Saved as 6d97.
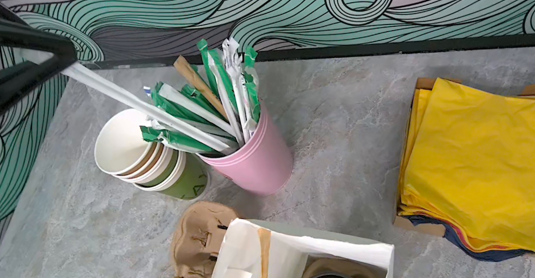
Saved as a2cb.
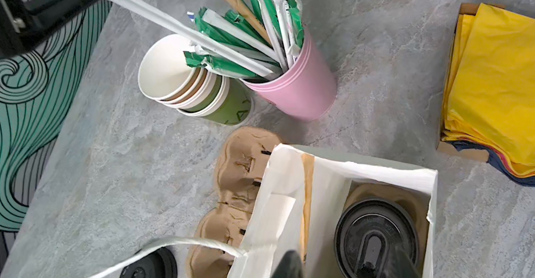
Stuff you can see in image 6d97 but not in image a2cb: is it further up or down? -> up
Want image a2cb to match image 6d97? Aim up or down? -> up
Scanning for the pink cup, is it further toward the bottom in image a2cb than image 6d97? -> no
